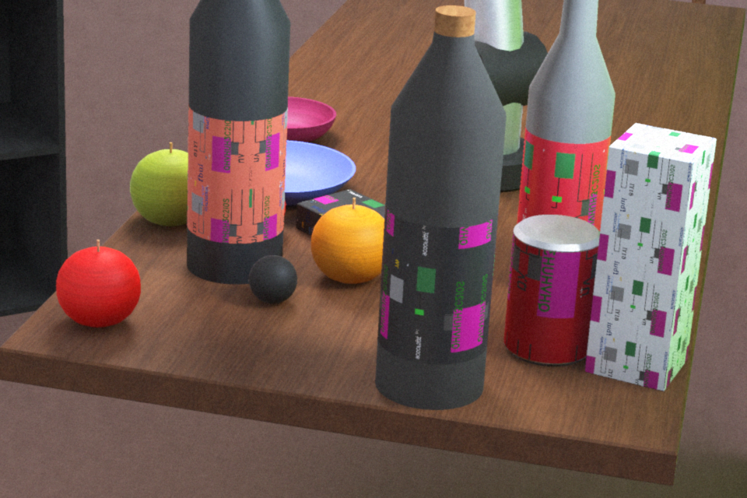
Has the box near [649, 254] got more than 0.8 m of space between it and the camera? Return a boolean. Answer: true
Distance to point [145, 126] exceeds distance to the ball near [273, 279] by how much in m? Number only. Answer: 2.69
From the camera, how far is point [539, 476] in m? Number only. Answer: 2.79
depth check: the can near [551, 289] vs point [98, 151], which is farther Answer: point [98, 151]
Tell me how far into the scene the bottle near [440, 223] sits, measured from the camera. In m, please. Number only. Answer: 1.34
